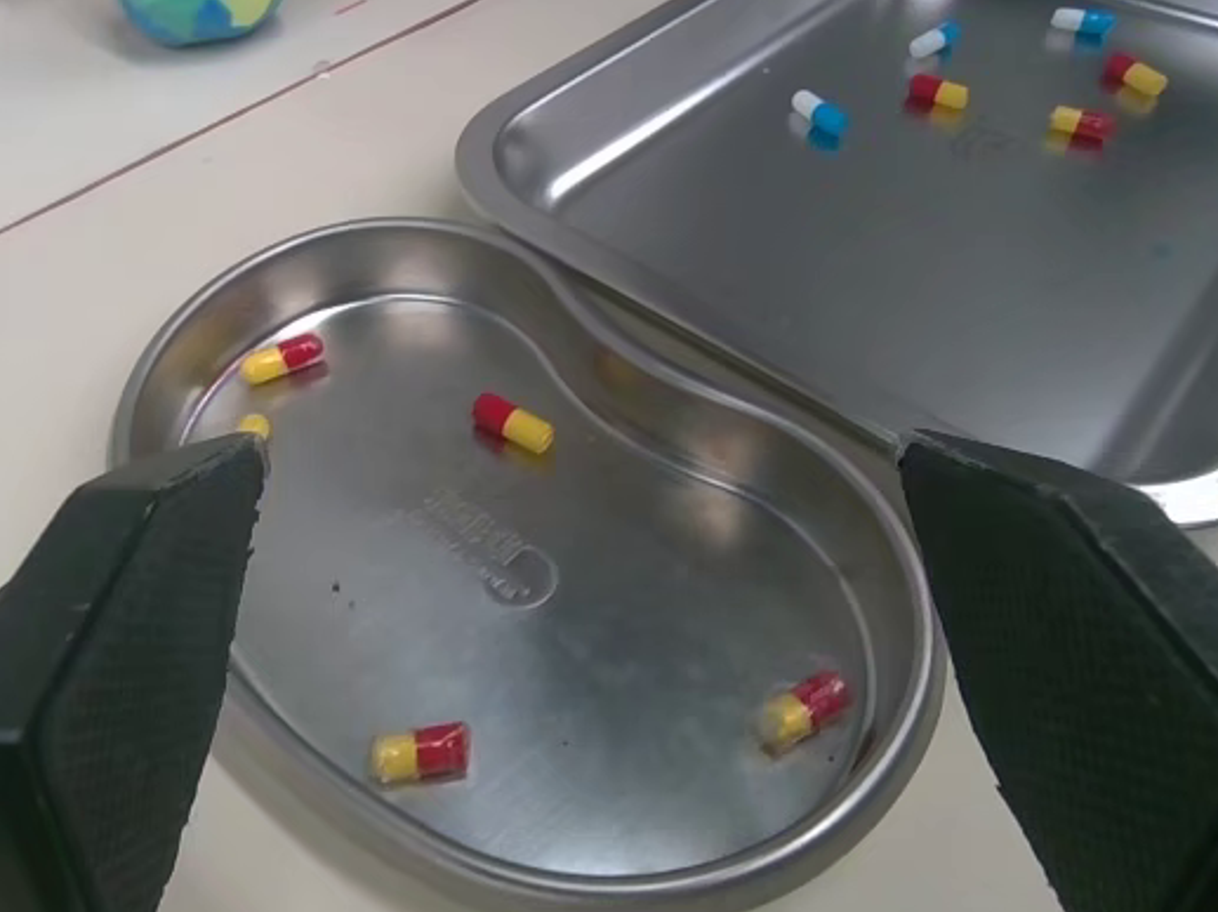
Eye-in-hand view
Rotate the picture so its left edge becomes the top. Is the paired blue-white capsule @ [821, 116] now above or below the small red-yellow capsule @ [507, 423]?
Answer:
below
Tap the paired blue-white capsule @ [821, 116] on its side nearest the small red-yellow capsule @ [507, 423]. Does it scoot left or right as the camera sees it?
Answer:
right
